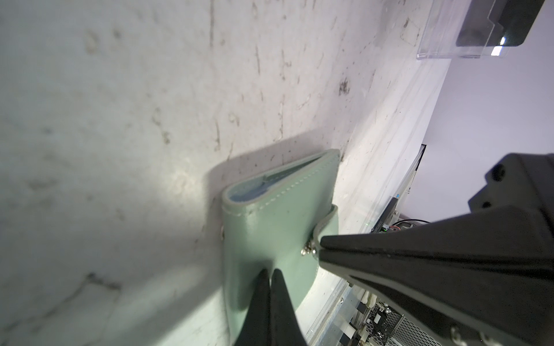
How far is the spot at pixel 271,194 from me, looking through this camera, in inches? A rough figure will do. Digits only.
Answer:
3
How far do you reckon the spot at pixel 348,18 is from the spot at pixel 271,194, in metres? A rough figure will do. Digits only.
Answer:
0.08
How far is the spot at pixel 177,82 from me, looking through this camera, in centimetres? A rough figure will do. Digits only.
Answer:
5
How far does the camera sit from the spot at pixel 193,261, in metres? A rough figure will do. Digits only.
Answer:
0.07
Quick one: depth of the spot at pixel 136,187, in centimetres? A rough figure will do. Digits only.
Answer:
5
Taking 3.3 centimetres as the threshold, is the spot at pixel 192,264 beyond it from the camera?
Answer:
Yes
